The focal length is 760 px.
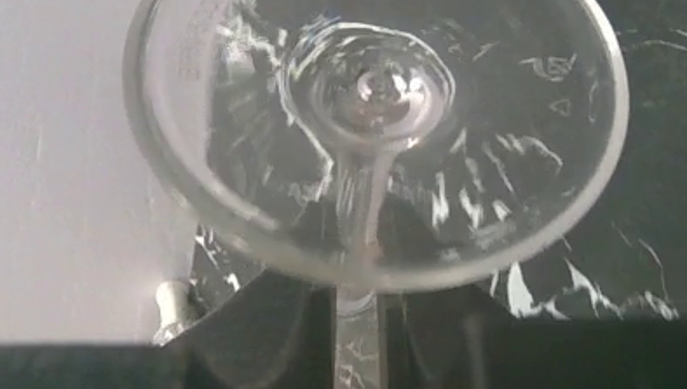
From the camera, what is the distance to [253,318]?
0.295 feet

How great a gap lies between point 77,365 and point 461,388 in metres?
0.019

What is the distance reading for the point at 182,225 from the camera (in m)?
0.512

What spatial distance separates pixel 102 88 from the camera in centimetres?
44.3

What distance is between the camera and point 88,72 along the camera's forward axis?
435 millimetres

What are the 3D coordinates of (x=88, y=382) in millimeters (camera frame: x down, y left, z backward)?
(8, 11, -34)

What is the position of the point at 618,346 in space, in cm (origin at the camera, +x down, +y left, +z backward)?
(0.7, -1.2, -3.5)

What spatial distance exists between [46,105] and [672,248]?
1.198 feet

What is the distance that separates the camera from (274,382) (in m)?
0.045

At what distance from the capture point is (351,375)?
31.9cm

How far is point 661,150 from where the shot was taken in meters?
0.175

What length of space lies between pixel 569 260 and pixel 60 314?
0.397 m

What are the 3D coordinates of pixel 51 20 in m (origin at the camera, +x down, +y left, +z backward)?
(-0.096, 0.160, -0.412)

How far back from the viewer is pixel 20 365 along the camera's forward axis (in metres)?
0.035

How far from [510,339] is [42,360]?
0.069ft

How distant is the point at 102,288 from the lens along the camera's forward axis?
1.682 ft
